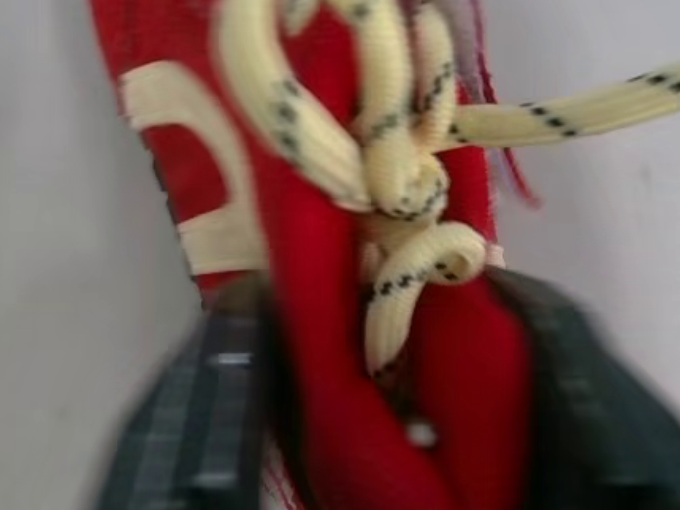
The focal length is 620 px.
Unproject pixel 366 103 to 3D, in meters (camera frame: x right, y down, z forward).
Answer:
(0.003, -0.018, 0.072)

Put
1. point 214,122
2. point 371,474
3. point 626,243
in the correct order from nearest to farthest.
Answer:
1. point 371,474
2. point 214,122
3. point 626,243

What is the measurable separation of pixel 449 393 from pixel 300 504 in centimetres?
2.5

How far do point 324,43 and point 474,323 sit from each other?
3.8cm

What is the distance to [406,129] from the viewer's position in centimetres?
7.2

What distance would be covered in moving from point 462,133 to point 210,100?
3.9 cm

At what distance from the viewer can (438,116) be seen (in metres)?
0.074

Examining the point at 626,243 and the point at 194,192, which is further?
the point at 626,243

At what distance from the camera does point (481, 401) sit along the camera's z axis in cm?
6.9

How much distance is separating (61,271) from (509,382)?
76mm

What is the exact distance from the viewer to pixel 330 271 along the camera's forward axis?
0.073m

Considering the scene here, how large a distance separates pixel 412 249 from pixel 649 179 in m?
0.097

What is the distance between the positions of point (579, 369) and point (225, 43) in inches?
2.05

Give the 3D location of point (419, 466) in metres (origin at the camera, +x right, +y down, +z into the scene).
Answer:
(0.009, 0.023, 0.069)

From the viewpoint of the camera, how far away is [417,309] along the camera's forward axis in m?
0.076

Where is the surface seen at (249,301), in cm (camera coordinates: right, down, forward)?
(-1.1, 0.6, 7.6)

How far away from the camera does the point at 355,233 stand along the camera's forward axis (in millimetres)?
76

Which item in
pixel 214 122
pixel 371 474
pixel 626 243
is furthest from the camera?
pixel 626 243

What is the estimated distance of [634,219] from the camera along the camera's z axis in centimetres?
14.1

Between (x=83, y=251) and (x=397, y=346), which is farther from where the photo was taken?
(x=83, y=251)

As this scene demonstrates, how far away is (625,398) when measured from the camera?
0.065 metres

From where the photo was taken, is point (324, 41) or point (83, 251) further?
point (83, 251)

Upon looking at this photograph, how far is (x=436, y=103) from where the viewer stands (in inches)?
2.92
